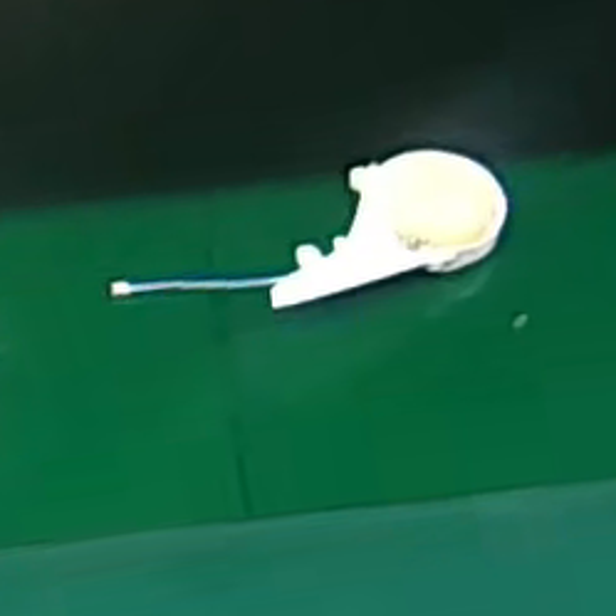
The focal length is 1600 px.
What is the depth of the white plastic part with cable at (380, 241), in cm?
50.4
